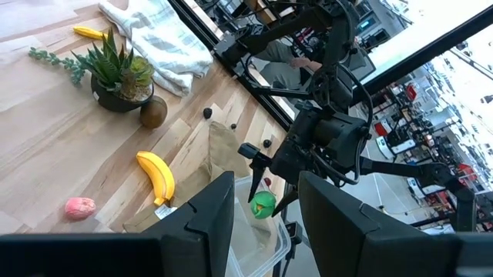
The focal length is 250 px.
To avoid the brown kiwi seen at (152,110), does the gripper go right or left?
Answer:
Right
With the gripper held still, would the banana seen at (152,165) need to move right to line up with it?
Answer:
Yes
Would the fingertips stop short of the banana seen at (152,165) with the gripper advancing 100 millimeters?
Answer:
Yes
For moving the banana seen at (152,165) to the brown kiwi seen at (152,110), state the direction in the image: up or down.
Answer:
Up
